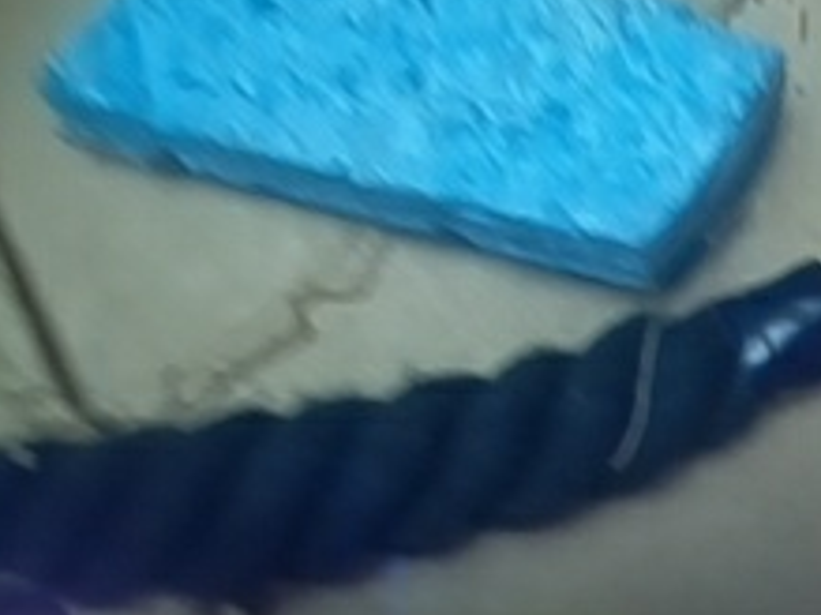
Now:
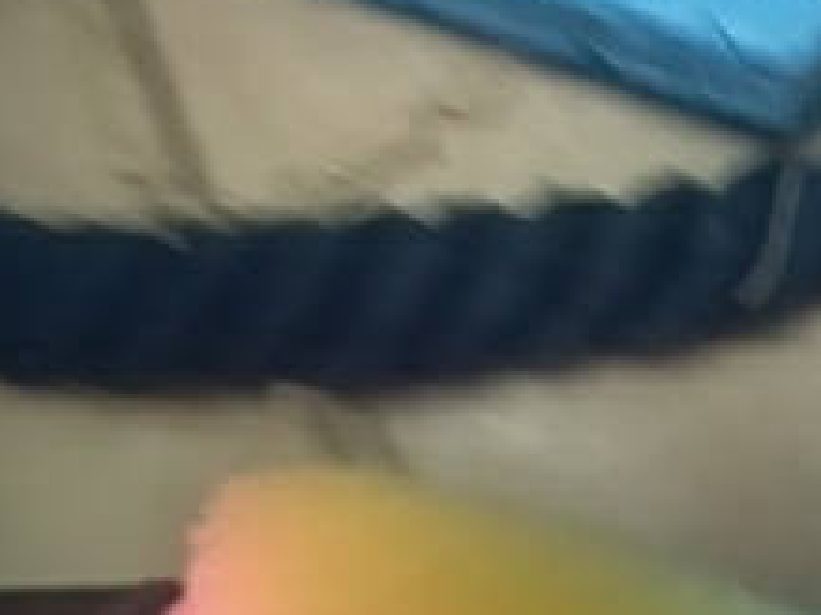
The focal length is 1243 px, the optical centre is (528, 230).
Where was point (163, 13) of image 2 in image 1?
[31, 220]
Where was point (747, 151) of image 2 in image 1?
[613, 312]
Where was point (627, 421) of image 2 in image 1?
[530, 583]
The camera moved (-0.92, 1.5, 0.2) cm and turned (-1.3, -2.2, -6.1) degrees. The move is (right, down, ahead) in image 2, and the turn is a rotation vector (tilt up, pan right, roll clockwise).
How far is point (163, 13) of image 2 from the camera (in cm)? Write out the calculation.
Same point in image 1: (31, 220)
Lens distortion: small
Without the rotation = (31, 220) rotated by (1.3, 2.2, 6.1) degrees = (90, 143)
Disparity in y = 143 - 13 = 130 px
Pixels from centre = 143 - 230 = -87 px
Depth = (focal length × move down - pixels from centre × move ahead) / disparity = (1243 × 1.5 - (-87) × 0.2) / 130 = (1864.5 - (-17.4)) / 130 = 1881.9 / 130 = 14.5 cm
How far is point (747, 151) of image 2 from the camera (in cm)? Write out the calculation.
Same point in image 1: (613, 312)
Lens distortion: small
Without the rotation = (613, 312) rotated by (1.3, 2.2, 6.1) degrees = (653, 295)
Disparity in y = 295 - 151 = 144 px
Pixels from centre = 295 - 230 = 65 px
Depth = (focal length × move down - pixels from centre × move ahead) / disparity = (1243 × 1.5 - 65 × 0.2) / 144 = (1864.5 - 13) / 144 = 1851.5 / 144 = 12.9 cm
